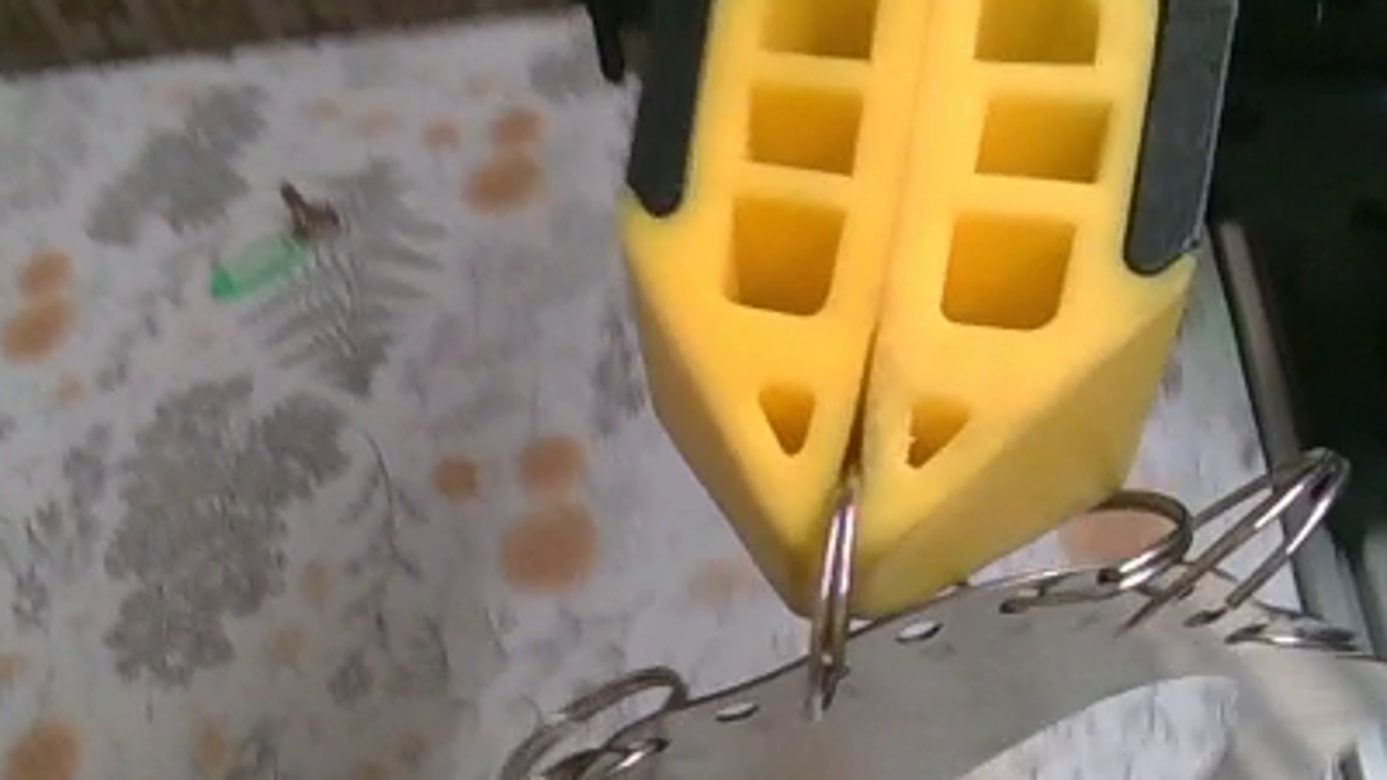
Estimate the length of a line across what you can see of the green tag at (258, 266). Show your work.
True size ≈ 4.8 cm
Edges: (214, 291), (302, 243)
Size in the image = √((302 - 214)² + (291 - 243)²) = 100 px
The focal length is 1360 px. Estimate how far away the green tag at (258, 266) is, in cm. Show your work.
Depth = focal length · true size / size in the image = 1360 · 4.8 / 100 = 65.3 cm
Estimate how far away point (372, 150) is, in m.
0.691
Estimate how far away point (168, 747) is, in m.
0.490
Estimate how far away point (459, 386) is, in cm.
57.4
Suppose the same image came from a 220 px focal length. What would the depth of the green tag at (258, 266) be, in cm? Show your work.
Depth = focal length · true size / size in the image = 220 · 4.8 / 100 = 10.6 cm
